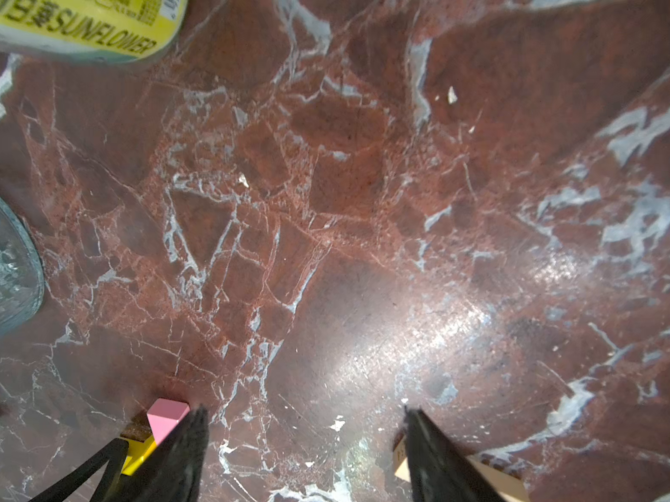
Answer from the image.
Would the hand remain short of the pink block following a 2 inches forward move along its axis?
Answer: yes
teleop check: sideways distance from claw to the pink block?
Answer: 4.5 inches left
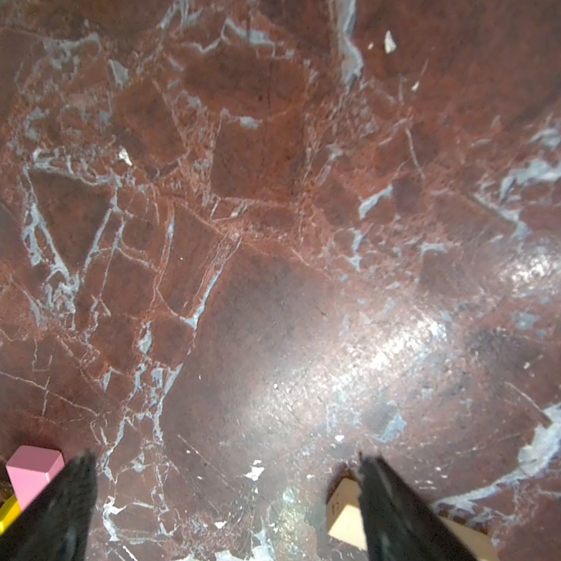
Would the hand remain short of the pink block following a 7 inches forward move along its axis?
Answer: no
teleop check: sideways distance from claw to the pink block?
Answer: 4.7 inches left
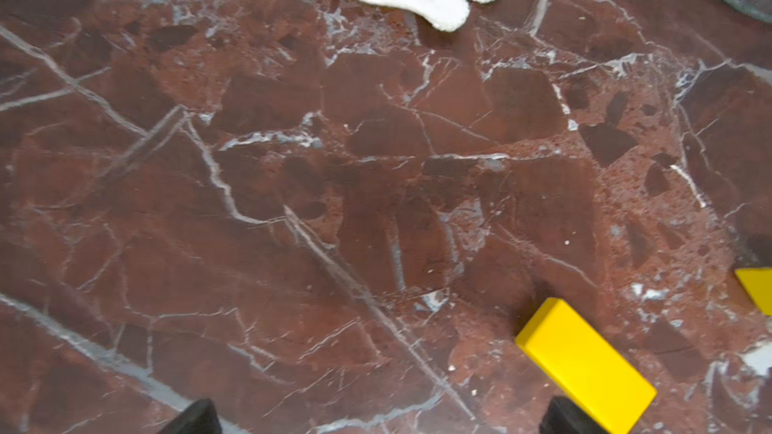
Would the hand remain short of the yellow block at [597, 378] following a 0.8 inches forward move along its axis?
Answer: yes
teleop check: sideways distance from claw to the yellow block at [597, 378]?
Answer: 4.0 inches right
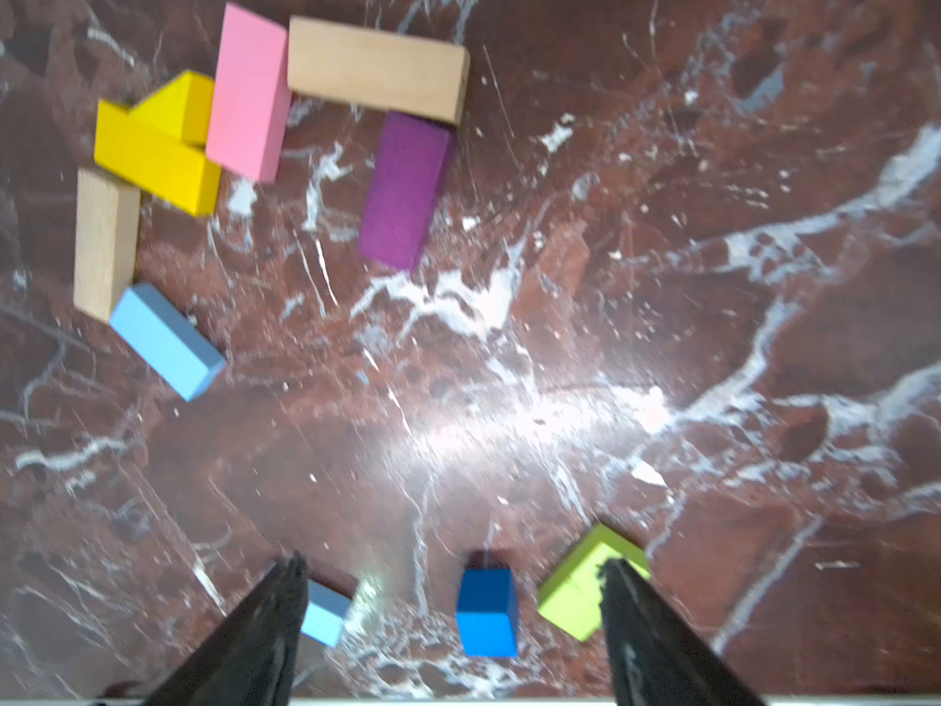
Would the hand remain short of the lime brick at [570, 592] following a 6 inches forward move along its axis?
Answer: no
teleop check: sideways distance from claw to the yellow block at [166, 166]?
Answer: 5.7 inches left
